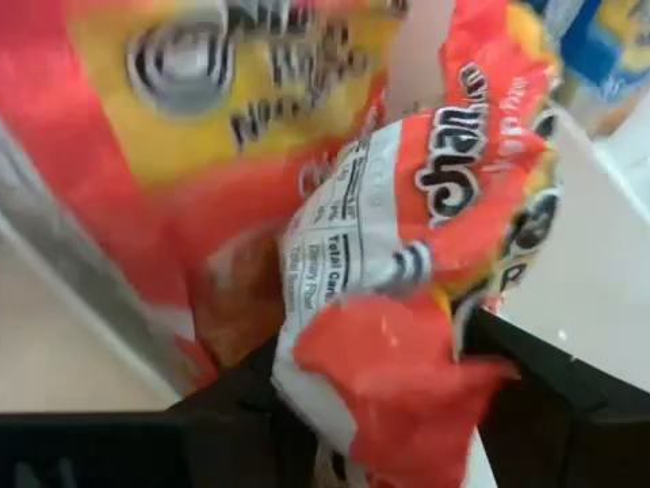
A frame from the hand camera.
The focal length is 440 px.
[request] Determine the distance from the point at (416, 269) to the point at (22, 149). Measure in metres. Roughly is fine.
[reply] 0.06
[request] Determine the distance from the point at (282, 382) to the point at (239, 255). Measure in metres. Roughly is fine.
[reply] 0.04
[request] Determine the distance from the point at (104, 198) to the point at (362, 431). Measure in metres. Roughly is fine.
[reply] 0.05
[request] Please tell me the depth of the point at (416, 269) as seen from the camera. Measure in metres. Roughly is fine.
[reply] 0.06
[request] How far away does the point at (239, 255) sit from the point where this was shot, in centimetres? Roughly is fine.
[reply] 10
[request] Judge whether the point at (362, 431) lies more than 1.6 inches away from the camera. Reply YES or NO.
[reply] YES.
